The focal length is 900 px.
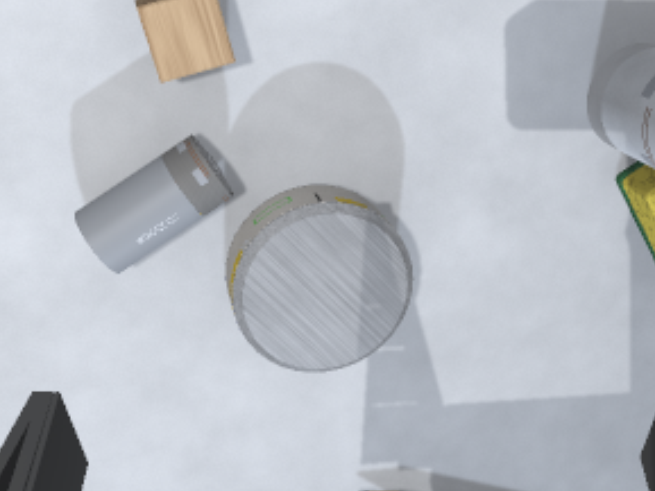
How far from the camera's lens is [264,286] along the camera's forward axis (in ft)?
1.32

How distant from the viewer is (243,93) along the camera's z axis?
406 mm

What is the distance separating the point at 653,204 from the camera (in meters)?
0.44

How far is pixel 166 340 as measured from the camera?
441 millimetres

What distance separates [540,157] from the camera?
45.0 cm

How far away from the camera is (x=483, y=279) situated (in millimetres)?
468
